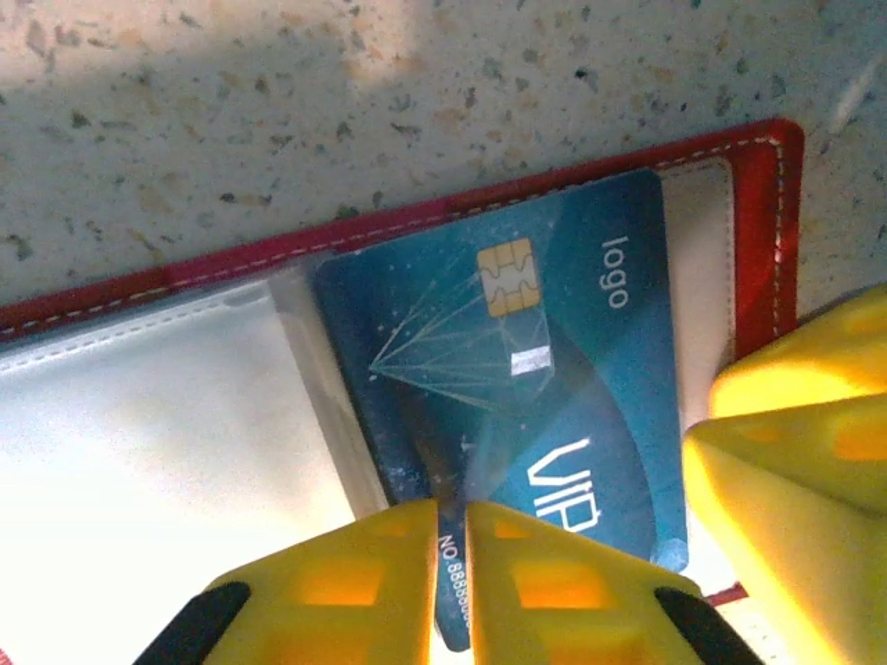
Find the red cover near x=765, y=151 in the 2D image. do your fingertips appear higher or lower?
The fingertips are lower in the 2D image.

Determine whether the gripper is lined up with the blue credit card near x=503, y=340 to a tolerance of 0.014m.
No

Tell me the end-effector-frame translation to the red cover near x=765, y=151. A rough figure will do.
You'd move 5cm right, 6cm up and 2cm forward.

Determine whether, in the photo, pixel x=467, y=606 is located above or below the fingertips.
Pixel x=467, y=606 appears below the fingertips in the photo.

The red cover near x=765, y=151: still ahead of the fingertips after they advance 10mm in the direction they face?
Yes

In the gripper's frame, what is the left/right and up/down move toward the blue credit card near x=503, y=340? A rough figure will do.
Move the gripper 1cm right and 3cm up.

